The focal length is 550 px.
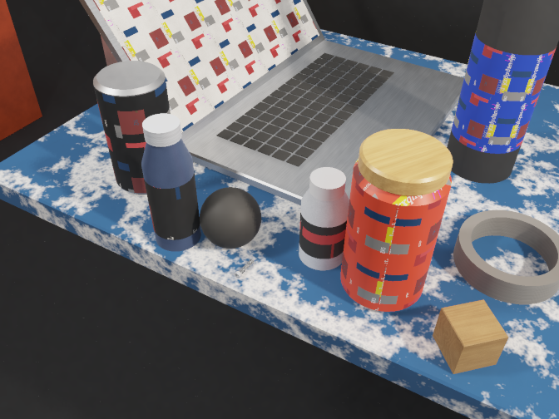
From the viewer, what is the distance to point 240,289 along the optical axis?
18.91 inches

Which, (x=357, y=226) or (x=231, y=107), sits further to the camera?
(x=231, y=107)

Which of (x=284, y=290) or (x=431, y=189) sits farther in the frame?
(x=284, y=290)

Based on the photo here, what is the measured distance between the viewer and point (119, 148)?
0.538m

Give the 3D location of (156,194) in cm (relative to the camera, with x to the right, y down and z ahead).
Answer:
(-10.5, -1.2, 47.2)

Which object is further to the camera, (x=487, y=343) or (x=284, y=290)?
(x=284, y=290)

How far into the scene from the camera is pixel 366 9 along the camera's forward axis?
3.239 feet

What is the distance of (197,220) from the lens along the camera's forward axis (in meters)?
0.511

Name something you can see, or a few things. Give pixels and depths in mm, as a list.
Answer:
- laptop (271, 86): 733 mm
- bottle (170, 184): 463 mm
- cube (469, 336): 399 mm

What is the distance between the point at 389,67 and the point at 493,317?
46.3cm

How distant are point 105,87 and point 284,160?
20.2cm

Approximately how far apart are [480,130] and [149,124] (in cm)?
33.2

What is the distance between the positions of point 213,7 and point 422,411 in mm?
1031

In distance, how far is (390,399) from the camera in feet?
4.290

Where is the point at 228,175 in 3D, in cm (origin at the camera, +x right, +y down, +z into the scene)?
(-5.6, -3.7, 59.9)

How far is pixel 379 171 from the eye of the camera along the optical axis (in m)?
0.377

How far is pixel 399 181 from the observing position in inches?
14.59

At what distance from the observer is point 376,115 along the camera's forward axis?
26.77 inches
